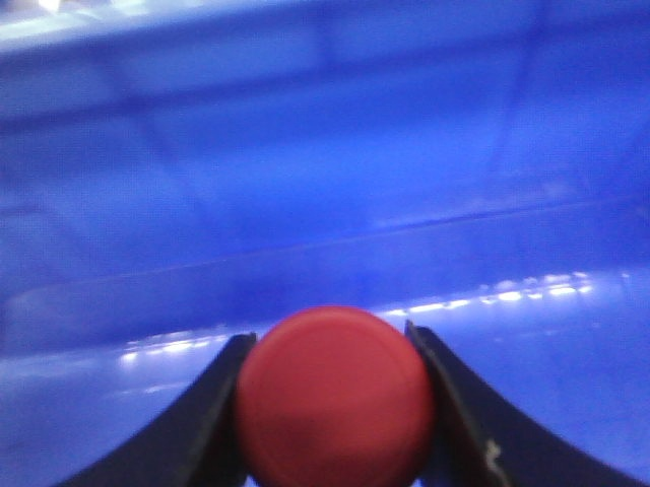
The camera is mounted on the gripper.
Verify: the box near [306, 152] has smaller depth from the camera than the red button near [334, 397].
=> Nope
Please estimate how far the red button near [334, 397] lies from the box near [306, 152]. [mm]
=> 139 mm
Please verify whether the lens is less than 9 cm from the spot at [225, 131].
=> Nope
